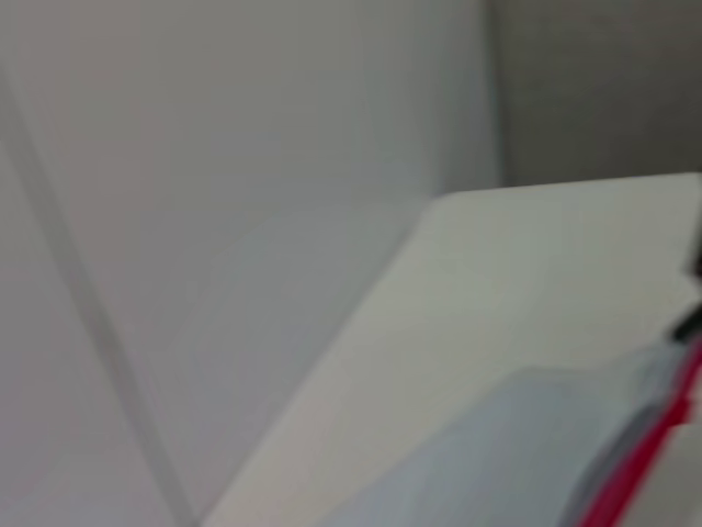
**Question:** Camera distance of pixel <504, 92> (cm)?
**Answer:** Approx. 101.4 centimetres.

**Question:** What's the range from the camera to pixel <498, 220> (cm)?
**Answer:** Approx. 79.3 centimetres.

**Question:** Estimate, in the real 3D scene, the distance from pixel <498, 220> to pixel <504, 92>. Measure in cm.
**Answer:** Approx. 30.8 centimetres.

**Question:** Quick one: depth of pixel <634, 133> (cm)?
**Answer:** Approx. 95.8 centimetres.

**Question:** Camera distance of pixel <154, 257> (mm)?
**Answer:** Approx. 445 millimetres.

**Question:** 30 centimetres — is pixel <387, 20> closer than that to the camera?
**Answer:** No.

